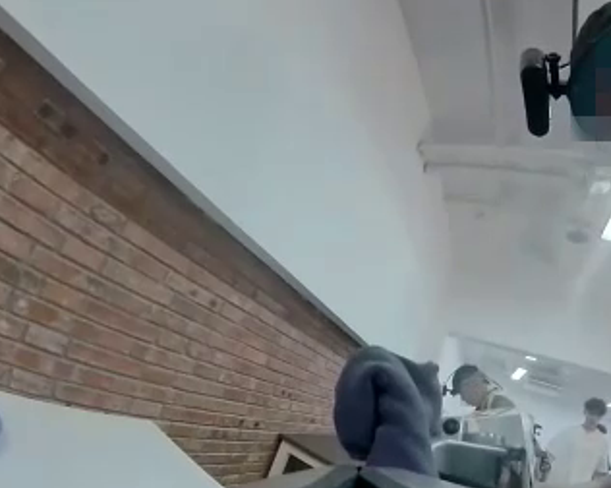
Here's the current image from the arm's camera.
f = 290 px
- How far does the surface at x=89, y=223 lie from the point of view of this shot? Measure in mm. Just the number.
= 723
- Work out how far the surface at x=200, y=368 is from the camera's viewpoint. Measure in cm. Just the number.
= 101.3
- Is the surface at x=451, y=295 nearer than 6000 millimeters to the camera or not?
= Yes.
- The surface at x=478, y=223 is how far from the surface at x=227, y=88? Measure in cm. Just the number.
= 265.4
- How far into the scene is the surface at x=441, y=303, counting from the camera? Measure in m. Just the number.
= 3.165
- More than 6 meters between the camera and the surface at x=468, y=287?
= No.
